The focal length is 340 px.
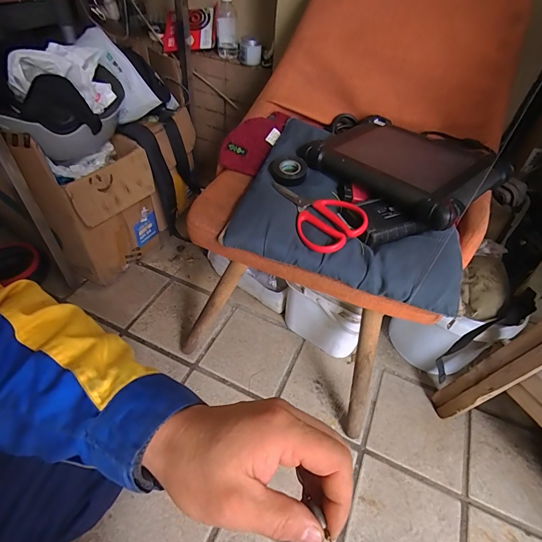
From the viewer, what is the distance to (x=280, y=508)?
0.690 feet

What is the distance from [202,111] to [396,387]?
99.7 centimetres

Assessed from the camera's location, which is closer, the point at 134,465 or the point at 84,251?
the point at 134,465

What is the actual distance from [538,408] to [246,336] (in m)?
0.627

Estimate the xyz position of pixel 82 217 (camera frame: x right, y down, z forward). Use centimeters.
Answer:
(-43.8, -12.5, 78.4)

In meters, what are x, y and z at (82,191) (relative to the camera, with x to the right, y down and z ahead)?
(-0.420, -0.177, 0.754)

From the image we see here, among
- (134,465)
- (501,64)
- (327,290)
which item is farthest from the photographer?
(501,64)

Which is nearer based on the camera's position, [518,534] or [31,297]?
[31,297]

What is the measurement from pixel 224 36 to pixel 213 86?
0.135 m

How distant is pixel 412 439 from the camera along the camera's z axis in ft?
2.448

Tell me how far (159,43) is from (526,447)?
146.0 cm

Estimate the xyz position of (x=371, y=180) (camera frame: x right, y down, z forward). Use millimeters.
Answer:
(169, -151, 566)

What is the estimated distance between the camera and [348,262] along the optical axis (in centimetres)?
49.0

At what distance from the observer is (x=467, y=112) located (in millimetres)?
630

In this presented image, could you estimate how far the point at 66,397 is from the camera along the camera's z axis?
0.253 metres

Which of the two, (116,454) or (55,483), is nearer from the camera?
(116,454)

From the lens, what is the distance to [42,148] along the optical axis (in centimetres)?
69.1

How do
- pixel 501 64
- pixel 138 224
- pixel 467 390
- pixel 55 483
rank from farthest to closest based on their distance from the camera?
pixel 138 224, pixel 467 390, pixel 501 64, pixel 55 483

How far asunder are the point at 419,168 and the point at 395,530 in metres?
0.654

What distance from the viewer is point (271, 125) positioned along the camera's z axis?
0.697 metres

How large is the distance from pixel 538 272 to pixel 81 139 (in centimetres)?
94.7

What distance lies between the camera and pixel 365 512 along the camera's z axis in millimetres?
644

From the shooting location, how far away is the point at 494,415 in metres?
0.804
